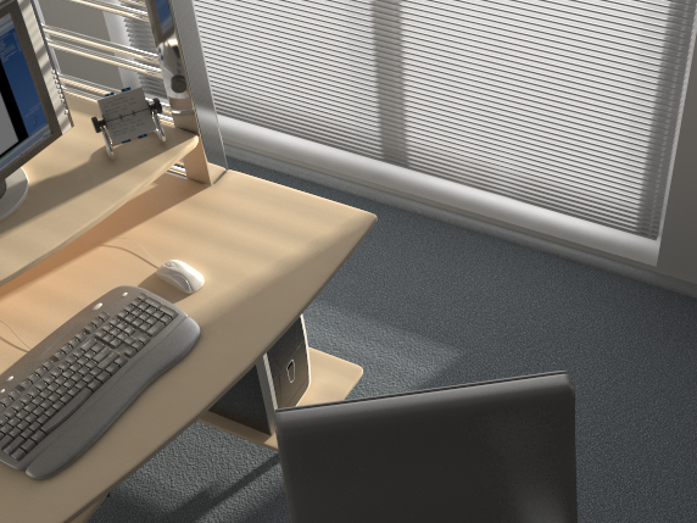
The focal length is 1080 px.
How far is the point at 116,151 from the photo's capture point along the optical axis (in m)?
2.50

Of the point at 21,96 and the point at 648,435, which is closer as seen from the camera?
the point at 21,96

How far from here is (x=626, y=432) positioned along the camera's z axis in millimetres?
2902

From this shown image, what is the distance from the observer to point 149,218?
2.57 meters

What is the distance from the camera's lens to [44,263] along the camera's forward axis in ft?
8.16

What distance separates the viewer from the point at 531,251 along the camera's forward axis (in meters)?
3.43

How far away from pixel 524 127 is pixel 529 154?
91mm

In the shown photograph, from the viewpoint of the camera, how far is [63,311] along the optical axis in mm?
2375

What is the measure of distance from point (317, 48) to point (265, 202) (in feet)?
3.44

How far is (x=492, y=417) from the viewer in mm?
1725

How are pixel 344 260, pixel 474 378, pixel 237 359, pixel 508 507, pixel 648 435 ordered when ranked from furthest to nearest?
pixel 474 378, pixel 648 435, pixel 344 260, pixel 237 359, pixel 508 507

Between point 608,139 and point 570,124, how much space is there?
4.7 inches

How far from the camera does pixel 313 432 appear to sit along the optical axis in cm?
171

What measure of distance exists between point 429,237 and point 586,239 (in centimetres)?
51

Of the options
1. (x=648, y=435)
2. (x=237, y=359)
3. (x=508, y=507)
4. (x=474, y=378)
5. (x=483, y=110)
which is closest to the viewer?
(x=508, y=507)

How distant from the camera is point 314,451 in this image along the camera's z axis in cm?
173

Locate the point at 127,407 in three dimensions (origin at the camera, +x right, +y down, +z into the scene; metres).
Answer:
(-0.44, 0.29, 2.16)

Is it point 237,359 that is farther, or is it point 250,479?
point 250,479

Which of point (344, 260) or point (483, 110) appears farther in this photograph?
point (483, 110)

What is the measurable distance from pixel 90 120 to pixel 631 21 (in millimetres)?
1416

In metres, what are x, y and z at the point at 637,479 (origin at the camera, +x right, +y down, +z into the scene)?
(0.76, 0.57, 2.79)

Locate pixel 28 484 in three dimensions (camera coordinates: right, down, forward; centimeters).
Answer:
(-60, 42, 206)

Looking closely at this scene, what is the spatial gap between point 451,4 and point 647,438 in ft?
4.38
